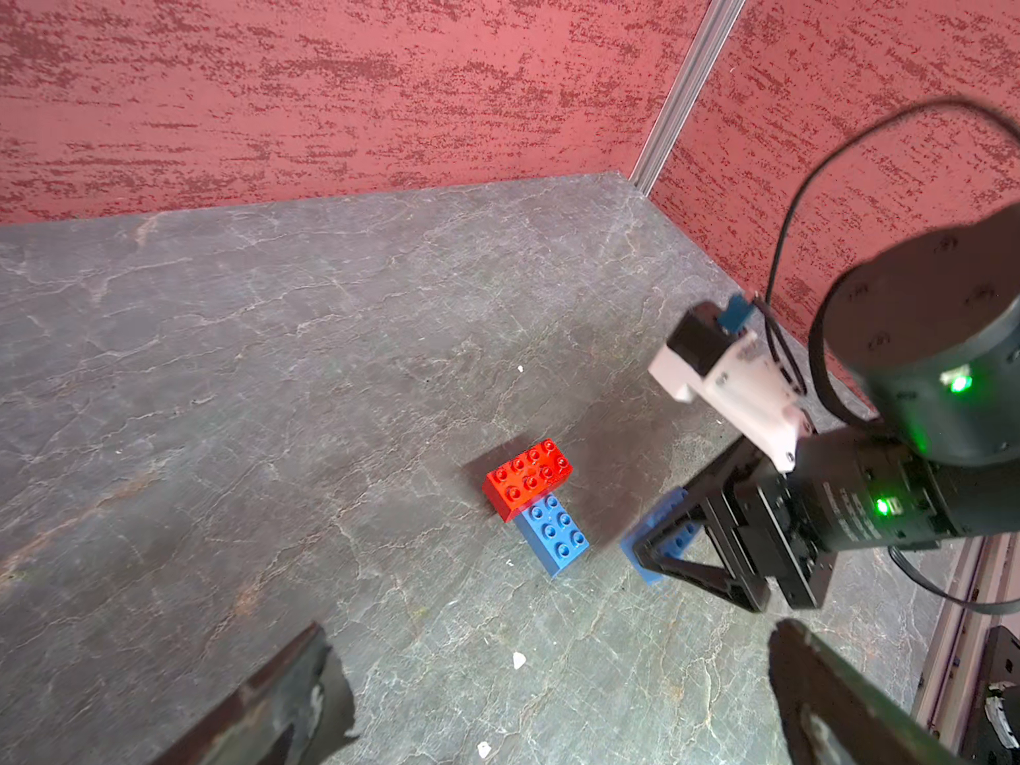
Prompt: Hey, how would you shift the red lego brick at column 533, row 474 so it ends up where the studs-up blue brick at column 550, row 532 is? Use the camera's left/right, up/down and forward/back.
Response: right by 1.3cm, down by 4.0cm and back by 0.1cm

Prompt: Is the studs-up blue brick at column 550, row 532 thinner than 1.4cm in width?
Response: nope

